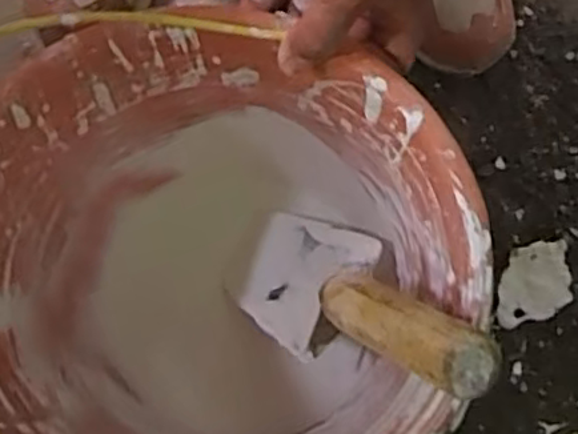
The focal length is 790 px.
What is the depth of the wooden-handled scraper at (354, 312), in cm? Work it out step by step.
Endpoints: (241, 281), (501, 354)
Actual span: about 15.9 cm
Apparent span = sqrt((501 - 241)^2 + (354 - 281)^2) = 270 px
Distance = focal length * actual span / apparent span = 790 * 15.9 / 270 = 46.5 cm
